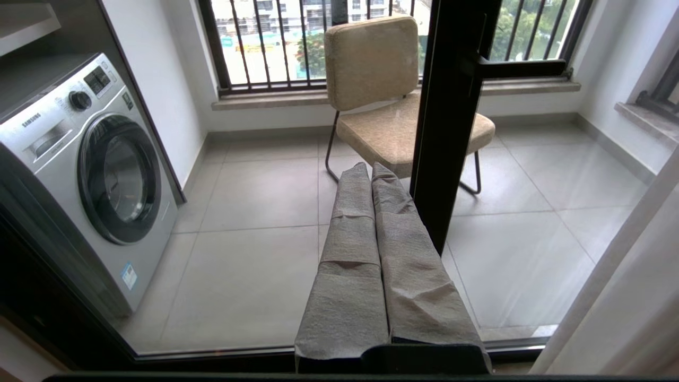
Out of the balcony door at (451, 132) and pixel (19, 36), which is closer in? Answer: The balcony door at (451, 132).
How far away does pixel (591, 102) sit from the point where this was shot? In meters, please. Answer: Looks like 2.294 m.
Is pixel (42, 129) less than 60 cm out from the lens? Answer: no
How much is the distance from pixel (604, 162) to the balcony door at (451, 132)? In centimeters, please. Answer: approx 208.2 cm
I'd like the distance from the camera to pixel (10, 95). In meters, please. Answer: Around 0.985 m.
